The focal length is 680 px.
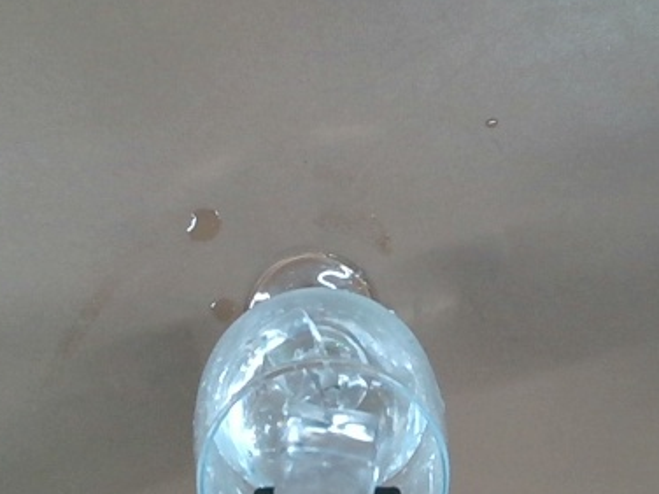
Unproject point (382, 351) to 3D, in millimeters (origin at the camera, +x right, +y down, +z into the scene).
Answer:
(15, 28, 183)

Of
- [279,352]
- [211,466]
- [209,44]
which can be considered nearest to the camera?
[211,466]

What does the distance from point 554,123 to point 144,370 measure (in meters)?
0.25

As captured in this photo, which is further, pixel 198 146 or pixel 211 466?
pixel 198 146

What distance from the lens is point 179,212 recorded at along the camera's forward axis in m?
0.35

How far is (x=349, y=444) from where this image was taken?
15.0cm

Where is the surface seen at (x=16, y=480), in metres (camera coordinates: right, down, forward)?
(-0.167, 0.125, 0.365)

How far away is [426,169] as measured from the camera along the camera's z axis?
1.162 feet

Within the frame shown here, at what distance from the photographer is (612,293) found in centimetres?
36.5

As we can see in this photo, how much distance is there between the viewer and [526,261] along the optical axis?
14.24 inches

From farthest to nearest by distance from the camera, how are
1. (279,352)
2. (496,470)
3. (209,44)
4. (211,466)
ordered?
(496,470) > (209,44) > (279,352) > (211,466)

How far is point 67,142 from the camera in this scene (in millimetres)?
347

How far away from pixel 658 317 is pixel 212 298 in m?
0.24

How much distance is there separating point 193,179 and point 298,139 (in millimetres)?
57

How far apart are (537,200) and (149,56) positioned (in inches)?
8.31

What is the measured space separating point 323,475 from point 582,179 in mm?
269

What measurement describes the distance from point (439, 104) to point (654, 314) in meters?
0.17

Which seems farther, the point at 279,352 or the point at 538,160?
the point at 538,160

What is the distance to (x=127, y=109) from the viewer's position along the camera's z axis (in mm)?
346

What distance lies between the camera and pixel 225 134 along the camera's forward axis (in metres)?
0.35

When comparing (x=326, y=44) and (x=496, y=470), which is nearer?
(x=326, y=44)

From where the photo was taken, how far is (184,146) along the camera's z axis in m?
0.35

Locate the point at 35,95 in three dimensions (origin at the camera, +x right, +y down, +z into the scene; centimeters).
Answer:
(-14.3, -7.4, 34.4)
